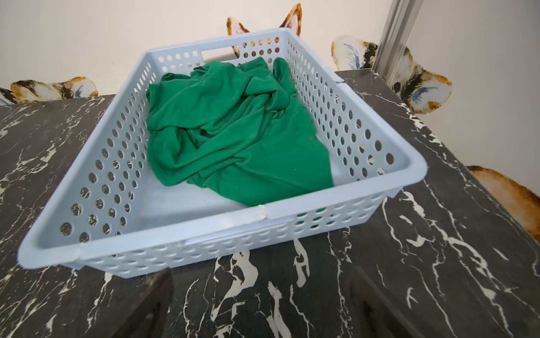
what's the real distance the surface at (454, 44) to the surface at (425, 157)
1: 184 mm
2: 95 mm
1
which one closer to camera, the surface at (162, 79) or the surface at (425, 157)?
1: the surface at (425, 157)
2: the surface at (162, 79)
1
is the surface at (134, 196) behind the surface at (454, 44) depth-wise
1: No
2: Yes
1
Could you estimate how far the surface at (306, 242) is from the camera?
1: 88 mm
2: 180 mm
2
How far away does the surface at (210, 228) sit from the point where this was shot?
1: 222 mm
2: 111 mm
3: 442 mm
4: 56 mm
2
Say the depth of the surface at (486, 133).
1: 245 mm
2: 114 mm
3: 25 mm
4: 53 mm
1
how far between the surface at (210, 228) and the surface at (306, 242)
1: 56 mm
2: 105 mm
2
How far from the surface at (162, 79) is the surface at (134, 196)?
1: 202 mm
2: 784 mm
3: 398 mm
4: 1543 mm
1
